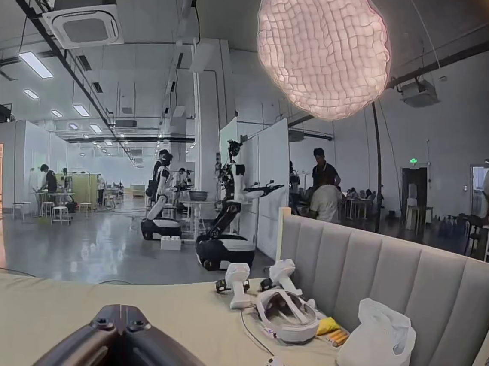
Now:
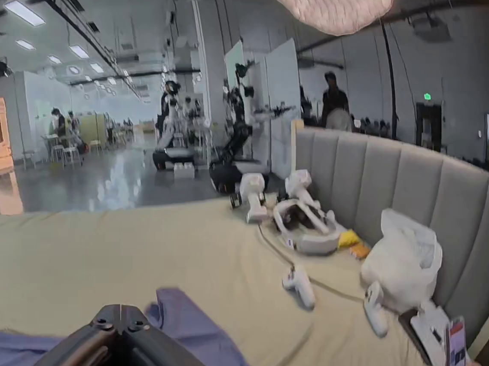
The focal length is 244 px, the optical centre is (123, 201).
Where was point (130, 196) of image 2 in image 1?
[114, 262]
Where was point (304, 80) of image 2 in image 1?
[293, 154]
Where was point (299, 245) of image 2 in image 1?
[279, 334]
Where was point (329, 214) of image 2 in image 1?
[310, 302]
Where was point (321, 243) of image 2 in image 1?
[300, 331]
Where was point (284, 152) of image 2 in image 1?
[270, 228]
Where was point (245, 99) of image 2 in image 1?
[235, 177]
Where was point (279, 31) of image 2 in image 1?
[272, 103]
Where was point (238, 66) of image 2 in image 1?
[231, 142]
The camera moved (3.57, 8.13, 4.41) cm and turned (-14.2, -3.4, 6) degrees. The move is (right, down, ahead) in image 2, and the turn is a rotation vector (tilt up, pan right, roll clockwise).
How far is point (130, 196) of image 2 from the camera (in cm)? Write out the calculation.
Match in image 1: (114, 262)
Lens distortion: small
Corrected for the turn = (114, 262) rotated by (14.2, 3.4, -6) degrees = (132, 200)
Shift in y = 200 − 196 = 4 px, too small to triangulate
Depth ≈ 309.3 cm
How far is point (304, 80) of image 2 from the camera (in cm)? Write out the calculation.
Match in image 1: (293, 154)
Lens distortion: too large to triangulate
Depth ≈ 700.2 cm
